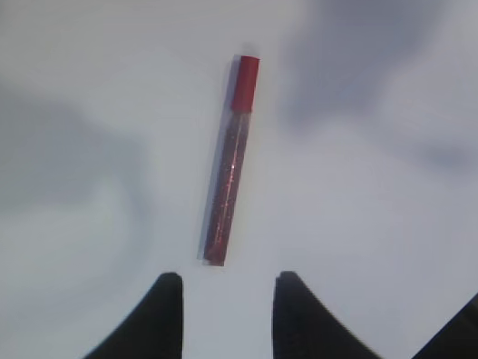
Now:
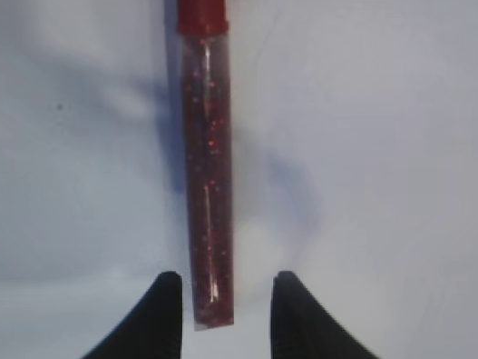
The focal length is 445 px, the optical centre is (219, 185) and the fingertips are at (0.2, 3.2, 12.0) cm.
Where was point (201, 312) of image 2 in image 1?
[209, 250]
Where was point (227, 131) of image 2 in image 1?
[242, 157]
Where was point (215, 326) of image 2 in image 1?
[213, 264]
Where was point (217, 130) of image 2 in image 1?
[238, 154]
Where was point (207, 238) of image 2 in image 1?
[224, 205]
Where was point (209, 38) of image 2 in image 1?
[243, 113]
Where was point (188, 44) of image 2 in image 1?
[233, 114]
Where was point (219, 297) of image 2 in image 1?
[220, 244]
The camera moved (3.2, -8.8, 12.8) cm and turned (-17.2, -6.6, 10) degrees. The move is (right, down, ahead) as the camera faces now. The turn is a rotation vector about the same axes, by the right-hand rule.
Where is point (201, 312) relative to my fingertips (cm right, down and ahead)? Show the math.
Same point in image 1: (209, 250)
Lens distortion: small
With the camera's turn undone = (209, 250) rotated by (17.2, 6.6, -10) degrees = (260, 112)
Parallax in y = 112 - 312 = -200 px
Pixels from centre = 112 - 185 = -73 px
Depth = (focal length * move down - pixels from centre * move ahead) / parallax = (445 * (-8.8) - (-73) * 12.8) / (-200) = (-3916 - (-934.4)) / (-200) = -2981.6 / (-200) = 14.9 cm
Right of the camera = (x - centre x) * depth / focal length = (201 - 219) * 14.9 / 445 = -0.6 cm
Down from the camera = (y - centre y) * depth / focal length = (312 - 185) * 14.9 / 445 = 4.3 cm
Offset = (right, down, depth) - fingertips = (-0.6, 4.3, 14.9) - (0.2, 3.2, 12.0) = (-0.8, 1.1, 2.9) cm
Is that point where the fingertips would close? no
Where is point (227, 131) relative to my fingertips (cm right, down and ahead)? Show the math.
Same point in image 1: (242, 157)
Lens distortion: small
With the camera's turn undone = (242, 157) rotated by (17.2, 6.6, -10) degrees = (279, 6)
Parallax in y = 6 - 131 = -125 px
Pixels from centre = 6 - 185 = -179 px
Depth = (focal length * move down - pixels from centre * move ahead) / parallax = (445 * (-8.8) - (-179) * 12.8) / (-125) = (-3916 - (-2291.2)) / (-125) = -1624.8 / (-125) = 13.0 cm
Right of the camera = (x - centre x) * depth / focal length = (227 - 219) * 13.0 / 445 = 0.2 cm
Down from the camera = (y - centre y) * depth / focal length = (131 - 185) * 13.0 / 445 = -1.6 cm
Offset = (right, down, depth) - fingertips = (0.2, -1.6, 13.0) - (0.2, 3.2, 12.0) = (0.0, -4.8, 1.0) cm
Is that point where the fingertips would close? no
